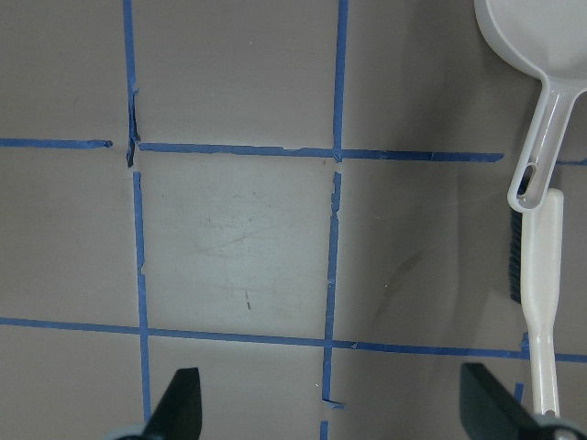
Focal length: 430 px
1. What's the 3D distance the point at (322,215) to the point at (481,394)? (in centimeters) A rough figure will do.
38 cm.
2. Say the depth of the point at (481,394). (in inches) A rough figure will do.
5 in.
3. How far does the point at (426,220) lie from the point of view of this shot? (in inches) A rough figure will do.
20 in.
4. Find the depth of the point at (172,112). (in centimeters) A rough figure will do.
48 cm.
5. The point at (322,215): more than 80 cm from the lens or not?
No.
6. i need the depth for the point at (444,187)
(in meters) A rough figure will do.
0.49 m.
